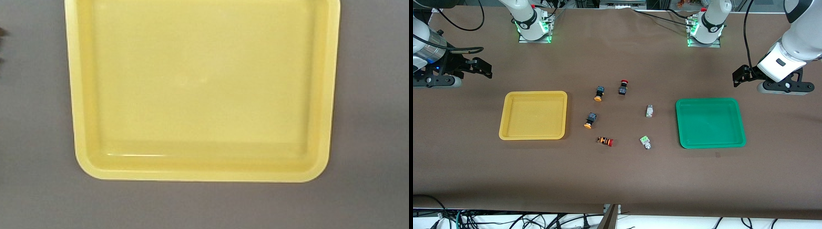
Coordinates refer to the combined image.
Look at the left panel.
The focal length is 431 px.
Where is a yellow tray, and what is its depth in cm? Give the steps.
Location: (79, 79)
Opposite edges: (69, 75), (335, 80)
Size in pixels = sqrt((335 - 69)**2 + (80 - 75)**2) = 266 px
True size ~ 33.4 cm
Distance from the camera = focal length * true size / size in pixels = 431 * 33.4 / 266 = 54.1 cm
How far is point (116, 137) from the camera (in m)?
0.59
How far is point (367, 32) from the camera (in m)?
0.56
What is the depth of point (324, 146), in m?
0.57
